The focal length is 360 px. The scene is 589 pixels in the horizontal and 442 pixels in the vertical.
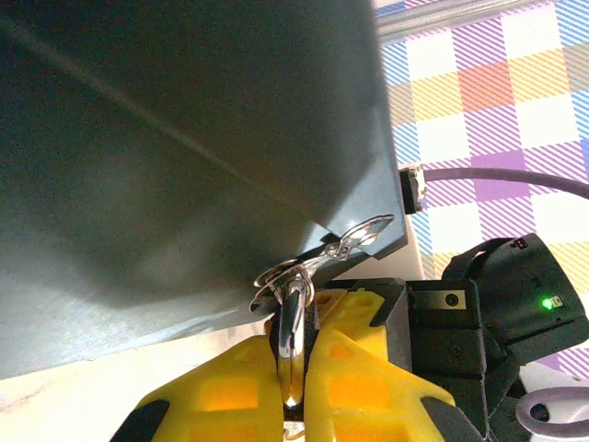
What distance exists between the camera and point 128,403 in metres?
0.15

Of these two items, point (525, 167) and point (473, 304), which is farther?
point (525, 167)

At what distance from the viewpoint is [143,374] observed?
0.532ft

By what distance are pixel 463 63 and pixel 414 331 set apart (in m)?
0.70

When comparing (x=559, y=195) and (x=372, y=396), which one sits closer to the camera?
(x=372, y=396)

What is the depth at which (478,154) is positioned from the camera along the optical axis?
675 mm

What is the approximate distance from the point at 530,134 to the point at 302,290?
2.426 ft

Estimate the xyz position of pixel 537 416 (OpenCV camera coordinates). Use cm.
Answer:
(16.3, 12.8, 23.5)

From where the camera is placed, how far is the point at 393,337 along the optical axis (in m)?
0.13

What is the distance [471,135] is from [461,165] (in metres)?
0.06

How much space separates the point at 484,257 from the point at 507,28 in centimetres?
66.5

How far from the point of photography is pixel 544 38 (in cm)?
66.1

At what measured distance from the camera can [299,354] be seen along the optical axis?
0.241 feet

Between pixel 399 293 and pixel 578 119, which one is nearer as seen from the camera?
pixel 399 293

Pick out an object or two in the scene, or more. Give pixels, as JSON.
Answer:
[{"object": "key ring", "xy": [276, 275]}]

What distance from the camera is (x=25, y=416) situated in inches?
4.44

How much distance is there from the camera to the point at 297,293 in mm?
78

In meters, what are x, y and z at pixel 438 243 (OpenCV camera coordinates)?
(0.281, 0.040, 0.679)
